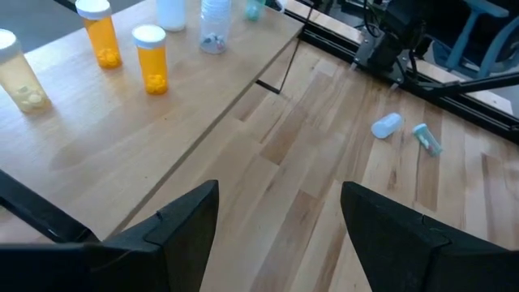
If I tell you to grab whichever is farther right in the image, which do you take, the pale yellow bottle near column 20, row 84 or the small yellow bottle near column 148, row 33?
The small yellow bottle.

If something is placed just left of the pale yellow bottle near column 20, row 84 in the picture, is it on the side of the pale yellow bottle near column 20, row 84 that faces the white bottle near column 175, row 24?
No.

Rejecting the object shown lower in the frame, which of the white bottle near column 175, row 24 or the pale yellow bottle near column 20, row 84 would be chosen?
The white bottle.

With scissors working up from the picture's bottom, which of the small yellow bottle near column 148, row 33 or the pale yellow bottle near column 20, row 84 do they reach first?
The pale yellow bottle.

